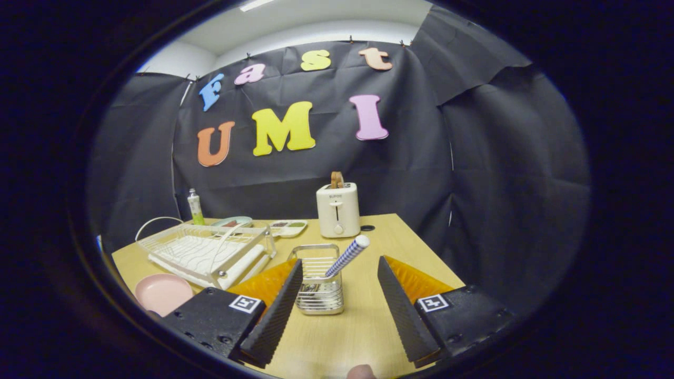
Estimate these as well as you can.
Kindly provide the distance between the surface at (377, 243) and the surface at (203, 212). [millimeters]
1038 millimeters or so.
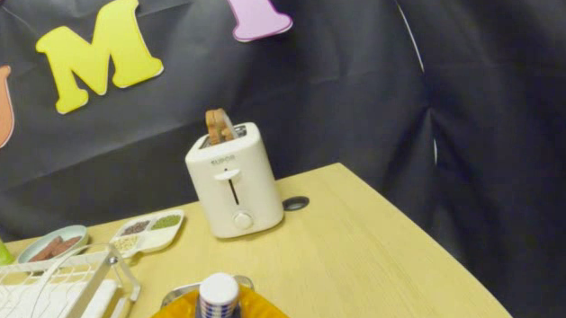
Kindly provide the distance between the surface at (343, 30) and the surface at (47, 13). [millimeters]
882 millimeters or so.
